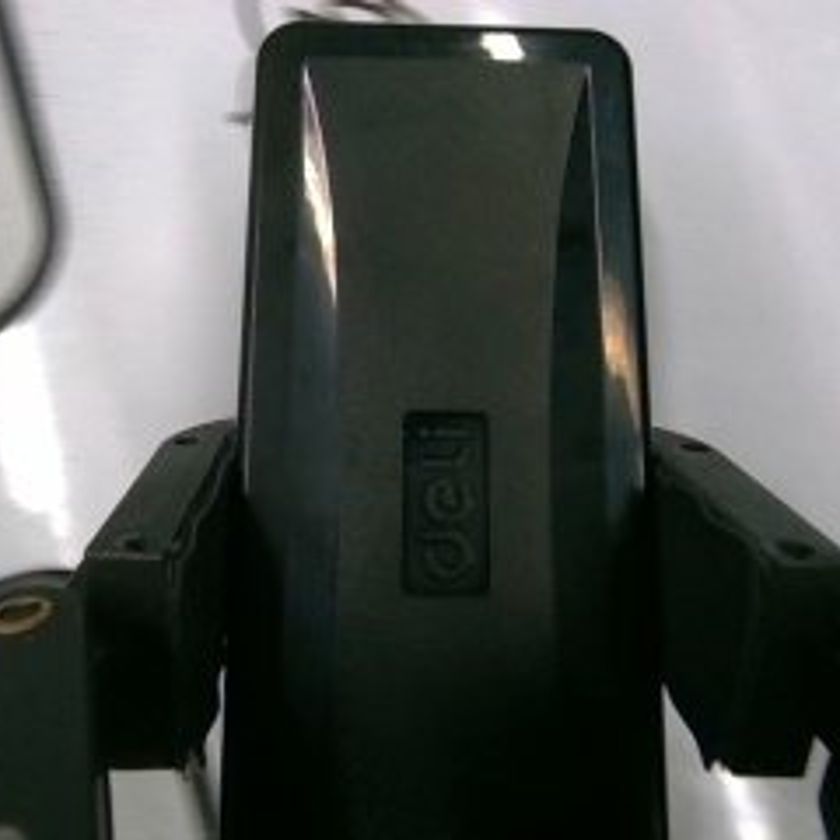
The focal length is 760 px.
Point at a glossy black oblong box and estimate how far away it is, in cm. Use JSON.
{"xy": [442, 712], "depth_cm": 7.5}
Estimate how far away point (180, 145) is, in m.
0.127
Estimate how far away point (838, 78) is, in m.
0.133
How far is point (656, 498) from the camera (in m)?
0.079
